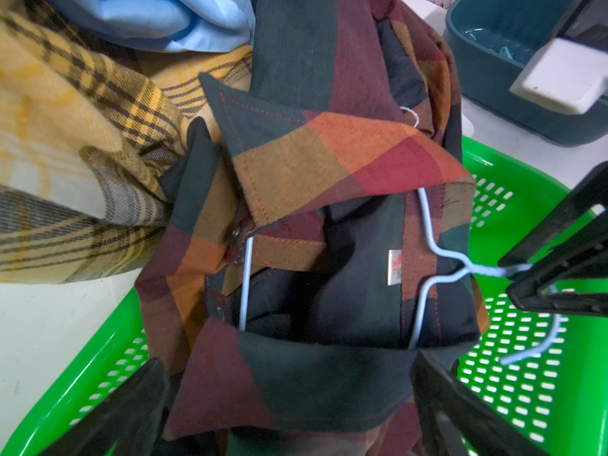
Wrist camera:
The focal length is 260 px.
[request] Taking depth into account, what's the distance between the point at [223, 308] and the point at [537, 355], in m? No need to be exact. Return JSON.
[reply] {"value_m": 0.20}
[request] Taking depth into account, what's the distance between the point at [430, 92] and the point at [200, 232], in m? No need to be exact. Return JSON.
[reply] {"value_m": 0.15}
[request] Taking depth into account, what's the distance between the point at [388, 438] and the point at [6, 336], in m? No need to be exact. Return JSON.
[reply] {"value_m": 0.35}
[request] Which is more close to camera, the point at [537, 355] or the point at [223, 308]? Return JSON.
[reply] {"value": "point at [223, 308]"}
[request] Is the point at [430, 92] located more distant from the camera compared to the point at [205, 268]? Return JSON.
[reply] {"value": true}
